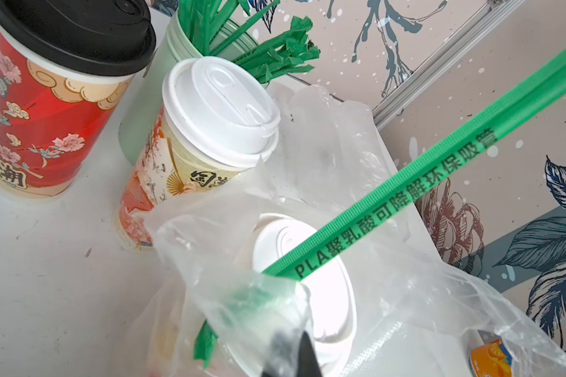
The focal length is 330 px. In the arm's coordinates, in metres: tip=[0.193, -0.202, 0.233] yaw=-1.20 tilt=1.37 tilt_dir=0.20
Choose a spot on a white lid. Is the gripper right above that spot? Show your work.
White lid: pixel (222, 111)
Going straight down, the gripper lands: below the image
Error right in the image ≈ -0.020 m
Error up in the image ≈ 0.141 m
Image right, in the arm's axes = (cos(yaw), sin(yaw)) = (cos(-1.20), sin(-1.20)) = (0.362, -0.932)
Image up, in the arm's axes = (-sin(yaw), cos(yaw)) = (0.932, 0.362)
Move = error right × image right + error up × image up = -0.020 × (0.362, -0.932) + 0.141 × (0.932, 0.362) = (0.124, 0.070) m
Target = tip + move = (0.193, -0.202) + (0.124, 0.070) = (0.317, -0.132) m
Length of the move = √(0.124² + 0.070²) = 0.142 m
Lined up (within 0.02 m)? 0.142 ≥ 0.02, so no
